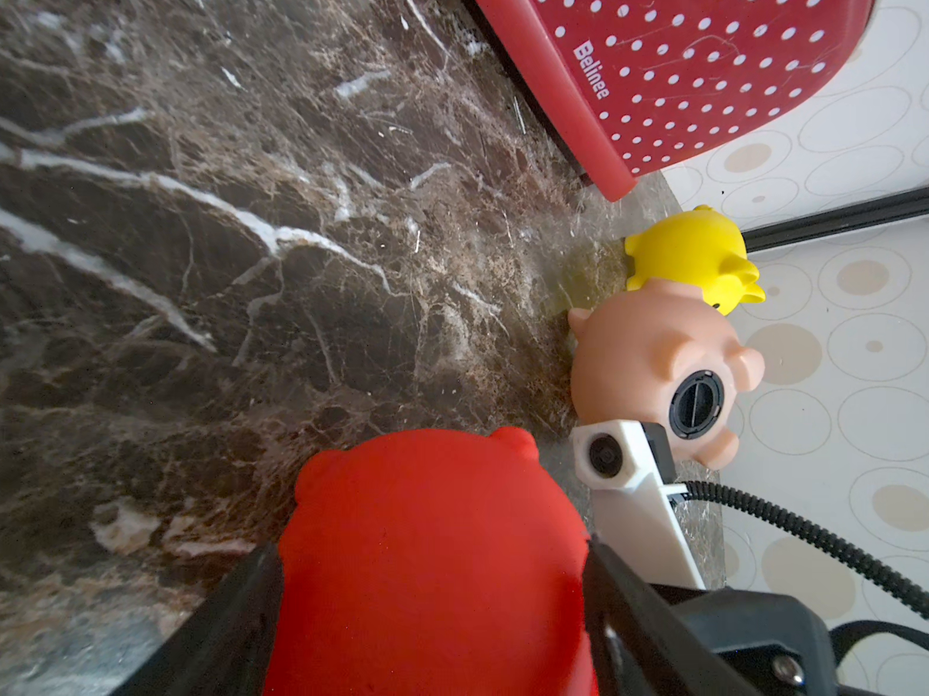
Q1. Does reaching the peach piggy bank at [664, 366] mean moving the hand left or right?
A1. Looks like right.

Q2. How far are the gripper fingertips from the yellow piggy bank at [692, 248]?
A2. The gap is 41.8 cm.

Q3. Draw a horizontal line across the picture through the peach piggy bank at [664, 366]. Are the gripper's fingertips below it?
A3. Yes.

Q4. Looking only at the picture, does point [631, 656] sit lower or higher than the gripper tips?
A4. Point [631, 656] is lower in the picture.

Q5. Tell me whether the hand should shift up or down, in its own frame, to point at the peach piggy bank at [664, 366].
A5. Go down.

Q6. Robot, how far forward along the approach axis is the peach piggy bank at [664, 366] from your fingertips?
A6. Something like 14.6 cm.

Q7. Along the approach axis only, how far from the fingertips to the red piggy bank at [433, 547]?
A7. Looks like 0.6 cm.

